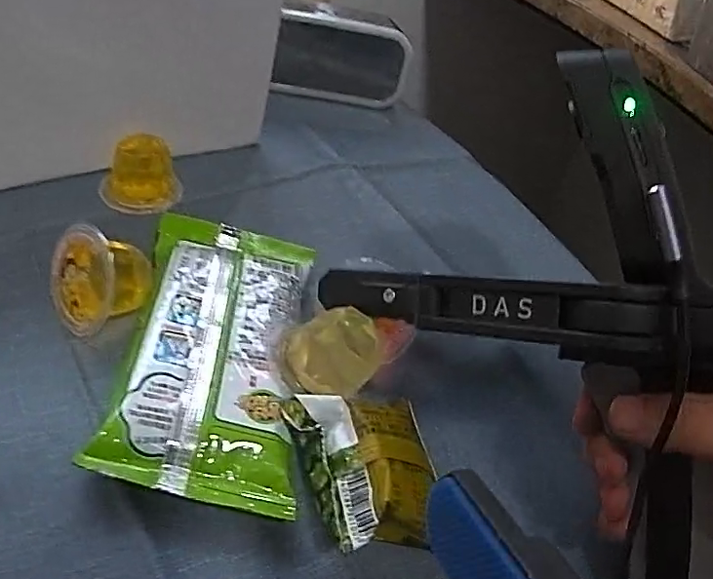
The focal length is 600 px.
Q1. What is the distance between the camera and the green packet at (207,367)? Roughly is fine.
A1. about 9 inches

Q2. Work out how far the white box at (21,95) is from the camera's viewpoint. Roughly is fine.
A2. about 10 inches

Q3. Of point (289,160) and point (222,428), which has the smaller depth?
A3. point (222,428)

Q4. How far off is point (435,41) from whoever took this picture? Roughly is fine.
A4. about 34 inches

Q5. Can you estimate how far the white box at (21,95) is from the green packet at (207,367)? Roughly is fine.
A5. about 7 inches

Q6. What's the depth of point (375,303) in this frame? Roughly is fine.
A6. about 10 inches

